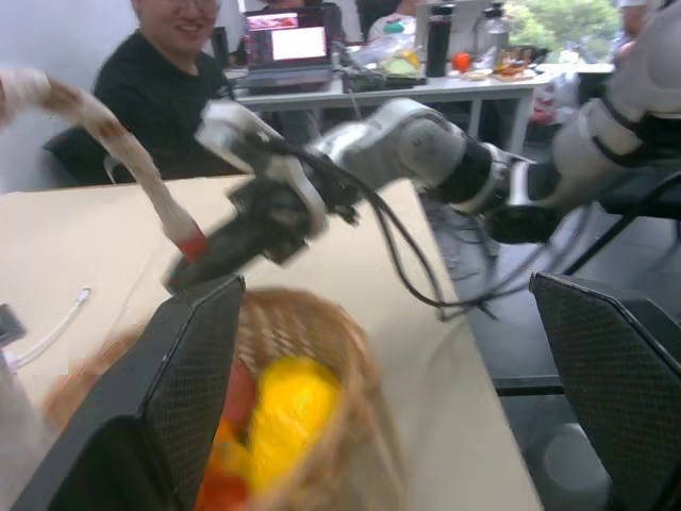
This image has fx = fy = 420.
- Does the point at (355, 334) appear deeper in the image than the point at (166, 421)? Answer yes or no.
- Yes.
- Estimate the distance between the camera and the point at (360, 143). Answer in mm.
- Estimated at 321 mm.
- With the point at (664, 434) as zero, what's the depth of the point at (567, 310) in mm?
- The point at (567, 310) sits 26 mm further back.
- I need the actual distance from the point at (426, 175) to the point at (362, 179), not the on-screen one. Answer in mm.
- Somewhere around 59 mm.
- Roughly how far is the point at (664, 434) from the point at (567, 310) in the actual scene in mm?
- It's about 30 mm.
